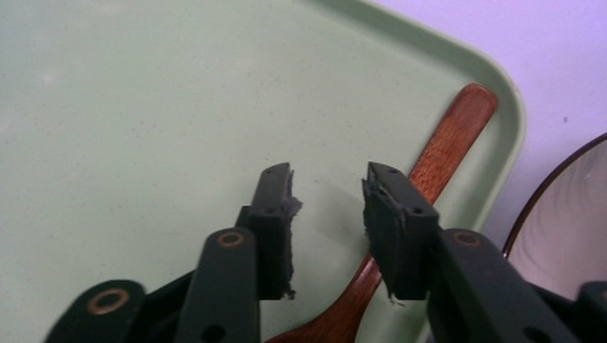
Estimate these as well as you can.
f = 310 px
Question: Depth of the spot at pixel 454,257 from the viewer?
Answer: Approx. 6.1 cm.

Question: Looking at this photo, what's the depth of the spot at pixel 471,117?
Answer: Approx. 12.9 cm.

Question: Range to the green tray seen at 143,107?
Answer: Approx. 14.7 cm.

